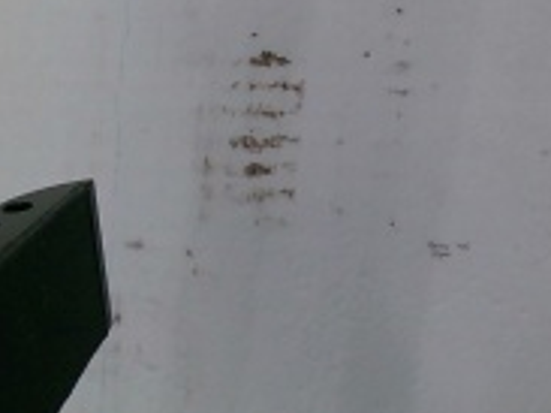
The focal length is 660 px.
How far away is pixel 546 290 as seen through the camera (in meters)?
0.249

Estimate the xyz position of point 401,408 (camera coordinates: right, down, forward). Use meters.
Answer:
(0.052, 0.082, 0.262)

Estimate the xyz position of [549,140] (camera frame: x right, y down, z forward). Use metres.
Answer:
(0.108, -0.026, 0.248)

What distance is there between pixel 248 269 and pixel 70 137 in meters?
0.095

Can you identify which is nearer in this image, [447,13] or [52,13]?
[447,13]

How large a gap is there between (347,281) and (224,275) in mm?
51

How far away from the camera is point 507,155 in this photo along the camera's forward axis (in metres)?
0.251

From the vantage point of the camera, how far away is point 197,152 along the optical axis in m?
0.276

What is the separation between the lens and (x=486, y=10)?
25.1 centimetres

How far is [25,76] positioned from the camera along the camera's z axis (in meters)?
0.291

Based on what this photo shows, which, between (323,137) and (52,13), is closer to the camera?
(323,137)

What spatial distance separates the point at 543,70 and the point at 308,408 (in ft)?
0.543

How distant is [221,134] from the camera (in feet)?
0.899

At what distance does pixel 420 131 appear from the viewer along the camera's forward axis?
25.8cm

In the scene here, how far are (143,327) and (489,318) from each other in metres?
0.143

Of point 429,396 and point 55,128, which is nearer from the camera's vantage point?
point 429,396

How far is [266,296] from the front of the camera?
0.892 feet

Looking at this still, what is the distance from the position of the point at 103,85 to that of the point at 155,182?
1.83 inches

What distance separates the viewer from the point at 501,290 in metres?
0.253

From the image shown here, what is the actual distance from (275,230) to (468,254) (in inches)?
3.09

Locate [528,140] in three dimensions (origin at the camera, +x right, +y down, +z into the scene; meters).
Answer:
(0.100, -0.026, 0.249)
